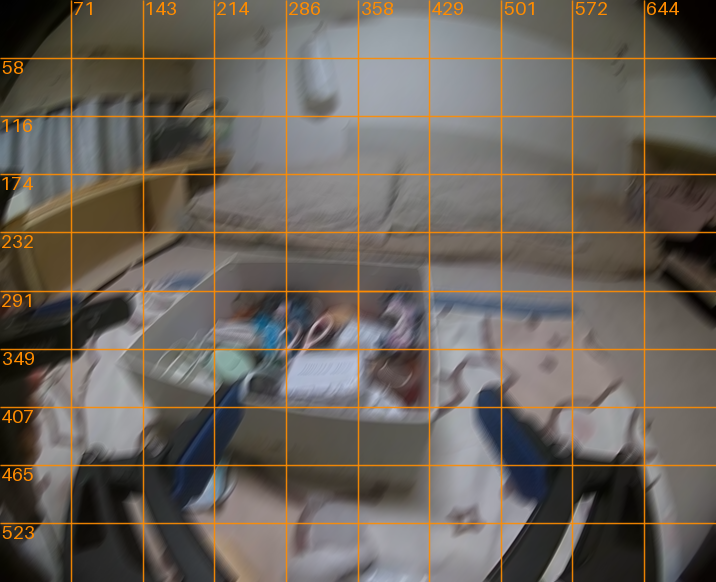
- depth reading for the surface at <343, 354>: 244 mm
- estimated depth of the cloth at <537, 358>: 350 mm
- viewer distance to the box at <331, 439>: 183 mm
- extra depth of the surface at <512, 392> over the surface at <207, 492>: 118 mm
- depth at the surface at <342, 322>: 394 mm
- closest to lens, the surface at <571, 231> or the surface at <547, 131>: The surface at <571, 231>
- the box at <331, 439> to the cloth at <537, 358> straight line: 333 mm
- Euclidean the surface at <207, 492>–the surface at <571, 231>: 1053 mm
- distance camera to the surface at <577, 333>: 371 mm
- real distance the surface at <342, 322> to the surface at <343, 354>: 152 mm
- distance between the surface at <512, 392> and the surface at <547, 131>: 1165 mm
